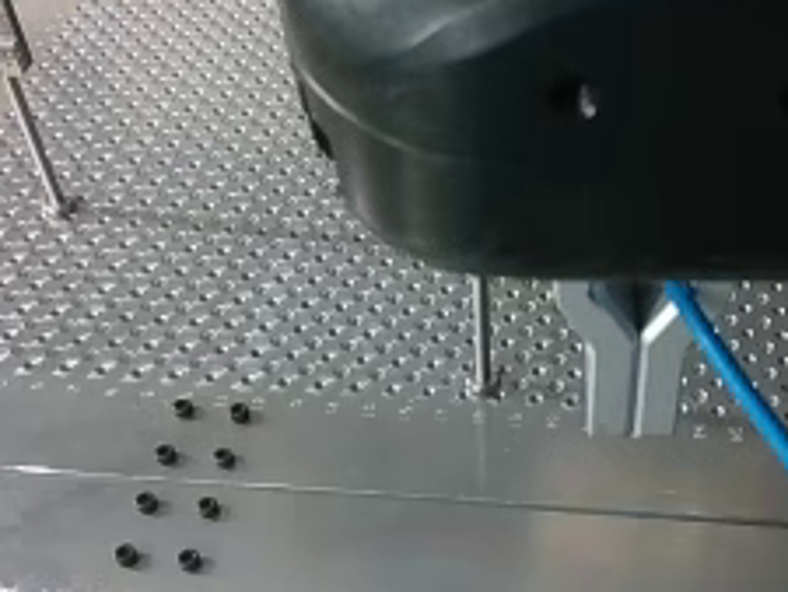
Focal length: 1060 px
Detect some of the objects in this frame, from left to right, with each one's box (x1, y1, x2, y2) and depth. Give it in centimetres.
- metal post: [4, 74, 70, 217], 67.2 cm
- metal post: [469, 277, 497, 396], 58.7 cm

